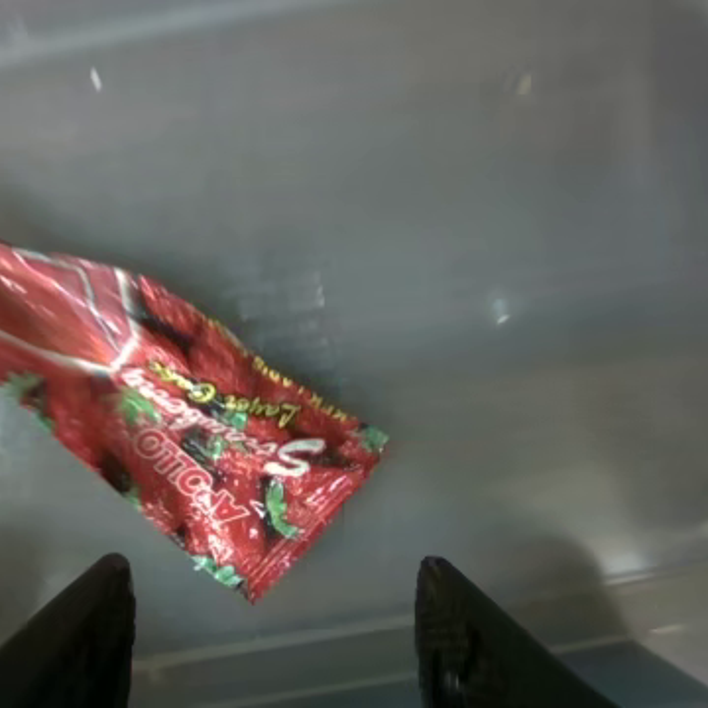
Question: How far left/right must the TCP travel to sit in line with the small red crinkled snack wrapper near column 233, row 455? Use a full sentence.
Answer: Taken left-right from the claw, the small red crinkled snack wrapper is located 1.0 cm left.

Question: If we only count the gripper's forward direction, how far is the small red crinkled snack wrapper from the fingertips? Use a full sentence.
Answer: For the fingertips to be even with the small red crinkled snack wrapper, the arm must advance 5.5 cm.

